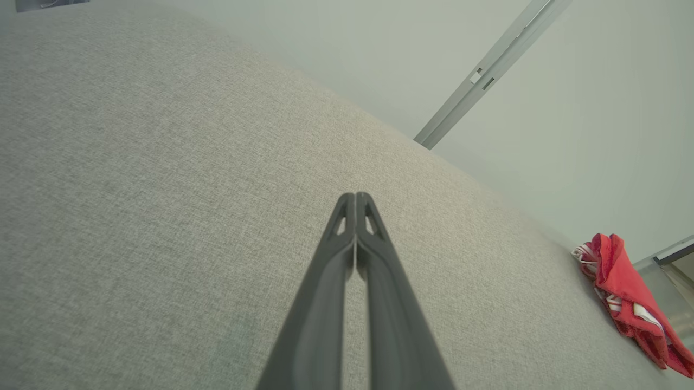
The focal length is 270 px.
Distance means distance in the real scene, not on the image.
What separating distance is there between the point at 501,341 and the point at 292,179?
0.238m

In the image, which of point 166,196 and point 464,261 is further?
point 464,261

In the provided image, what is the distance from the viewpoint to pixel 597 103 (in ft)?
1.963

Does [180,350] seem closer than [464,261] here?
Yes

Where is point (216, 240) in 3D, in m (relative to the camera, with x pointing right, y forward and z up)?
(-0.083, 0.167, -0.034)

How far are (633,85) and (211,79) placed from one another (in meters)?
0.844

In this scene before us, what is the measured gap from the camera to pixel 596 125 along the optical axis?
630mm

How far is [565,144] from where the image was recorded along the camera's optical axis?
67.1cm

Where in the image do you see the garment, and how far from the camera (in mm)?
(629, 296), 366 mm

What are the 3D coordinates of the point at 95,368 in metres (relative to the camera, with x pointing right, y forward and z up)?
(-0.113, 0.110, -0.081)

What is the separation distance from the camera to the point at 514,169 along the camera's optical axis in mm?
738

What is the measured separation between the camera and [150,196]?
0.534ft

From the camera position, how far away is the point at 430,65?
616mm

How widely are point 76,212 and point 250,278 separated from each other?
0.333 ft

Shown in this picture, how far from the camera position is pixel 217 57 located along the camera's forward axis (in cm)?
29.8

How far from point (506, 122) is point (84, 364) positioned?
2.603 ft

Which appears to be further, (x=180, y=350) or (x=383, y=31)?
(x=383, y=31)

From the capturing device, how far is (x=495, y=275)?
295 mm
